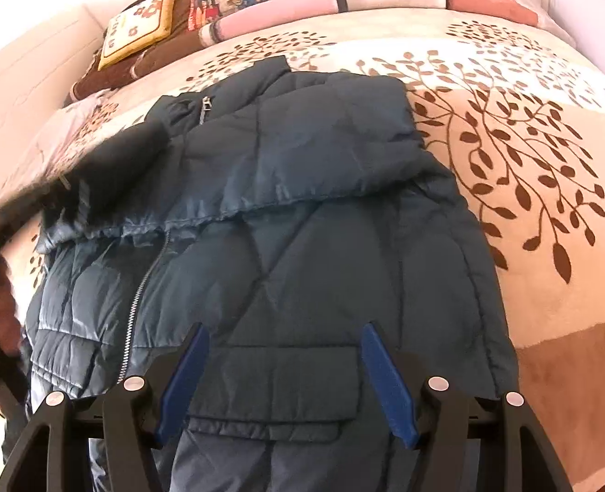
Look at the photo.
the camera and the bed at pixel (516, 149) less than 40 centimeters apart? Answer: Yep.
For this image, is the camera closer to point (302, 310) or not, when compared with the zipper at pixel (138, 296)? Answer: Yep.
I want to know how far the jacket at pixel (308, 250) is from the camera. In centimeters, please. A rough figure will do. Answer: 19
